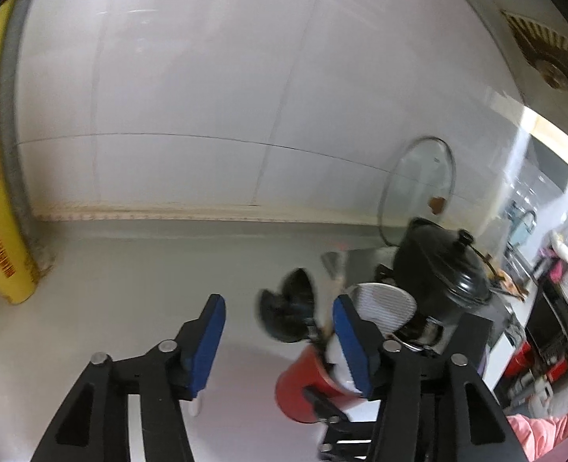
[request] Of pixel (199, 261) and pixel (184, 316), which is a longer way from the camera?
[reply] Between pixel (199, 261) and pixel (184, 316), the one lying at greater depth is pixel (199, 261).
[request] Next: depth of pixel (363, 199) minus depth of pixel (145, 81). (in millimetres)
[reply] Taking pixel (145, 81) as the reference, pixel (363, 199) is farther away by 304mm.
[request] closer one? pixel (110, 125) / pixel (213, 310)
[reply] Comparing pixel (110, 125) with pixel (213, 310), the nearer to the camera is pixel (213, 310).
